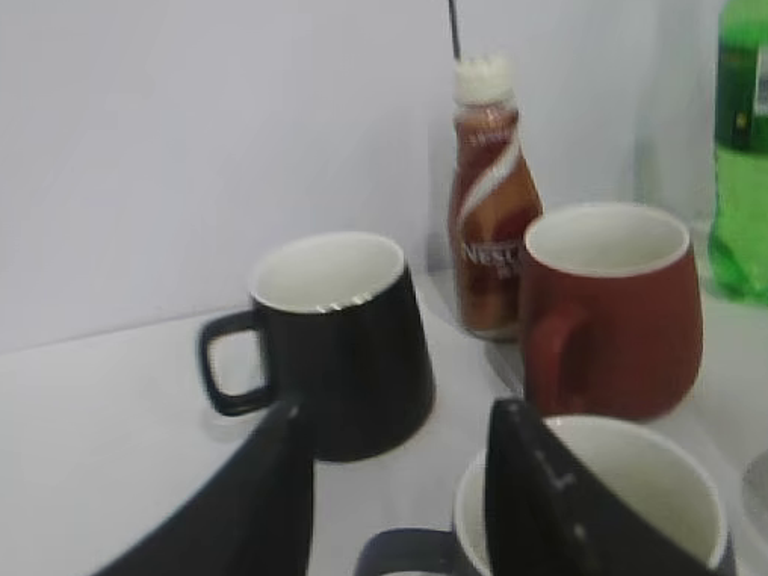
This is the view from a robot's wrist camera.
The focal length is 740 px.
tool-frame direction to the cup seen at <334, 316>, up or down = down
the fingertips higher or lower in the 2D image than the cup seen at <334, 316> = lower
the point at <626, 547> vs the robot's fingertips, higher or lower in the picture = lower
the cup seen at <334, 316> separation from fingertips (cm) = 22.3
